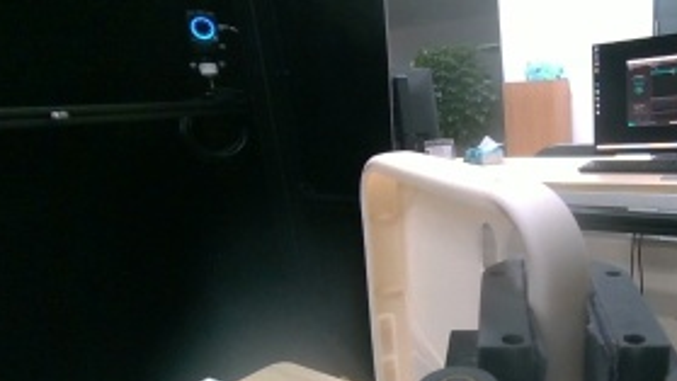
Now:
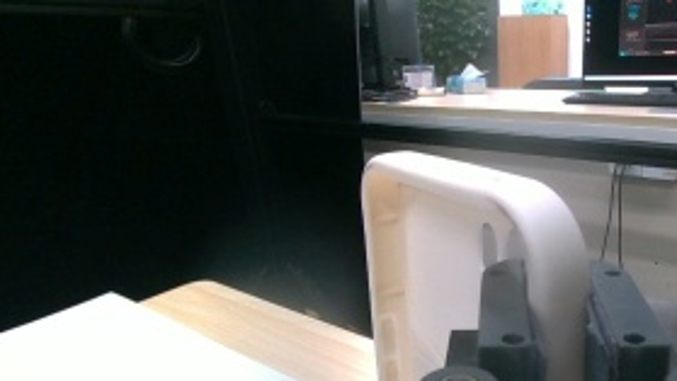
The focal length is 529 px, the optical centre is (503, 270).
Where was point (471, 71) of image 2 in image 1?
[488, 143]
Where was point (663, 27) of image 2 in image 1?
[668, 100]
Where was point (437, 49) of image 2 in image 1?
[447, 115]
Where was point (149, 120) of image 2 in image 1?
[200, 205]
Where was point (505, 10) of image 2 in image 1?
[510, 77]
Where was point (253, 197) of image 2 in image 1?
[292, 271]
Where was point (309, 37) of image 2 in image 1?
[347, 126]
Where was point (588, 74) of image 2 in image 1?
[600, 143]
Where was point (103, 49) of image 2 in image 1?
[163, 146]
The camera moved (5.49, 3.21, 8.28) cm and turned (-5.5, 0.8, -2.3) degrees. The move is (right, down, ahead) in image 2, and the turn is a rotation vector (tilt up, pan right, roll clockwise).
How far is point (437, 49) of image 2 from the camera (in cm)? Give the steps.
Match in image 1: (447, 115)
Lens distortion: small
With the camera's turn undone = (447, 115) rotated by (5.5, -0.8, 2.3) degrees = (445, 55)
Parallax in x = 445 - 437 = 8 px, too small to triangulate
Estimated depth ≈ 430.1 cm
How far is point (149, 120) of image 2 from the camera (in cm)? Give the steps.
Match in image 1: (200, 205)
Lens distortion: small
With the camera's turn undone = (200, 205) rotated by (5.5, -0.8, 2.3) degrees = (189, 139)
Parallax in x = 189 - 149 = 40 px
Pixels from centre = 189 - 503 = -314 px
Depth = (focal length × move right - pixels from centre × move ahead) / parallax = (529 × 5.49 - (-314) × 8.28) / 40 = (2904.21 - (-2599.92)) / 40 = 5504.13 / 40 = 137.6 cm
